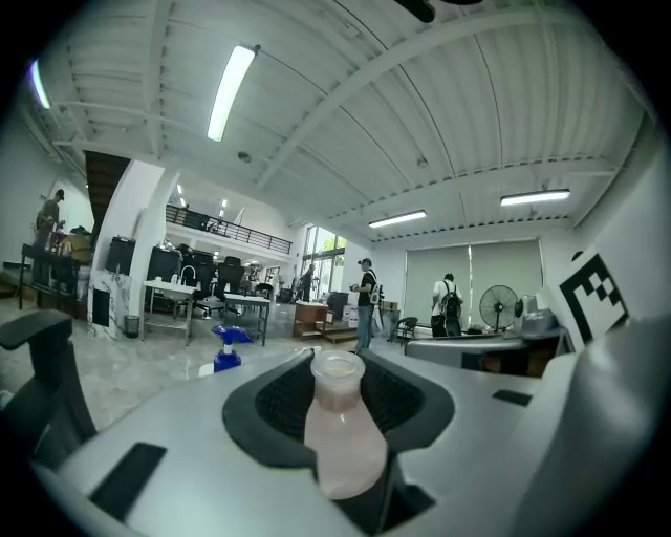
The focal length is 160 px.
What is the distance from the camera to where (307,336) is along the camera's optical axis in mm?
3330

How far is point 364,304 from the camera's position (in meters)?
2.71

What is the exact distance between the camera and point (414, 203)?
2.84 meters

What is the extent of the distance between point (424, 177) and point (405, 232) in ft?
7.39

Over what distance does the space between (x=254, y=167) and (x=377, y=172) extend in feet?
6.84

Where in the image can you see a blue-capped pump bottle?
(225,349)

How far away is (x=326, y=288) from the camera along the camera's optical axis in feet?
19.30

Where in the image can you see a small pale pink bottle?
[340, 447]

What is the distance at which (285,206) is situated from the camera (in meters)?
3.24

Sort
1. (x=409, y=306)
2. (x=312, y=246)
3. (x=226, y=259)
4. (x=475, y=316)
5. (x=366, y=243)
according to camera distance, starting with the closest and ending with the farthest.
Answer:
(x=226, y=259)
(x=475, y=316)
(x=409, y=306)
(x=366, y=243)
(x=312, y=246)

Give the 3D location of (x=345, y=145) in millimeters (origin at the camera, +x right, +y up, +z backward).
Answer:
(141, 1667, -1791)

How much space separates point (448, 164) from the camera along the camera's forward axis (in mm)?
1689

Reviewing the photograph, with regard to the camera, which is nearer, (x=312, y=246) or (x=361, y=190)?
(x=361, y=190)

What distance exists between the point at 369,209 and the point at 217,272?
3352 mm

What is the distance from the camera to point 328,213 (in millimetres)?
3768

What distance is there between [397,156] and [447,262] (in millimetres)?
3228

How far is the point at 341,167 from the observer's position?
7.263ft

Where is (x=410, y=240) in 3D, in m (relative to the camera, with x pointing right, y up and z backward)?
(2.262, 0.878, -4.438)

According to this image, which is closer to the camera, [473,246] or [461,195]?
[461,195]
